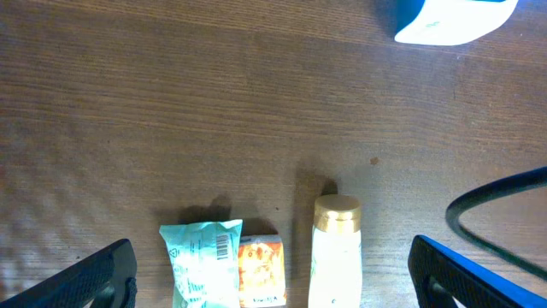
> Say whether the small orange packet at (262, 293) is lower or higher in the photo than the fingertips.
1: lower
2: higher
1
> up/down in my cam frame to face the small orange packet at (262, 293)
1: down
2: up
1
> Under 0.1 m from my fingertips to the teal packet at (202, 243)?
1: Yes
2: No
2
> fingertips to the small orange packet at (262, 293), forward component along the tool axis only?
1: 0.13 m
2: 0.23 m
1
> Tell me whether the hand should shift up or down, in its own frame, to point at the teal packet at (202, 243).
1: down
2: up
1
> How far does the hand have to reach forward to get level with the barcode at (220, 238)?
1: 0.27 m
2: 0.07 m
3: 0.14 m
3
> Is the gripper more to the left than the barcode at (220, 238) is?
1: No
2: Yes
1
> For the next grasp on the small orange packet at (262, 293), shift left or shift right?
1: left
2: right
1
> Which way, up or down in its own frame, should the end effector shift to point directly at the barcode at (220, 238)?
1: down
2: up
1
